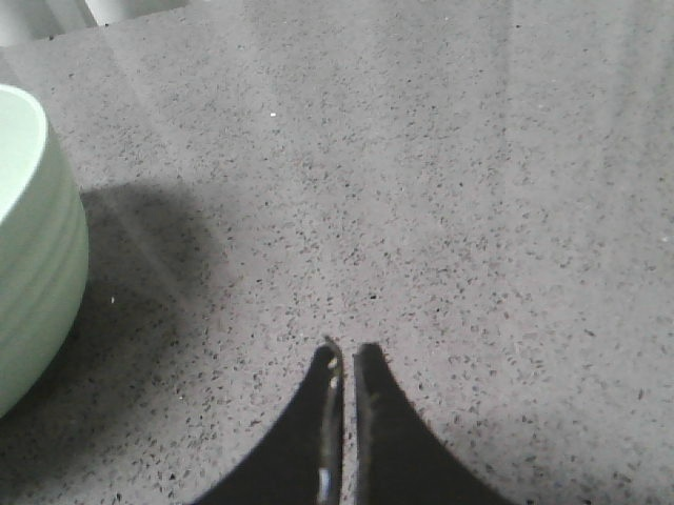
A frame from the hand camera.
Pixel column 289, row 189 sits 31 cm from the camera.
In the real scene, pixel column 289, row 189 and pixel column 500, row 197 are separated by 12 cm, point to point.
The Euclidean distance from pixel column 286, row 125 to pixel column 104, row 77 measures 22 cm.
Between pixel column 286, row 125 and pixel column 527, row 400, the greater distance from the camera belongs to pixel column 286, row 125.
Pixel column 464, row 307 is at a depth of 23 cm.
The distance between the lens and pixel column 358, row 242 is 27 cm.
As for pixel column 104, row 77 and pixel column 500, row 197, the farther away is pixel column 104, row 77.
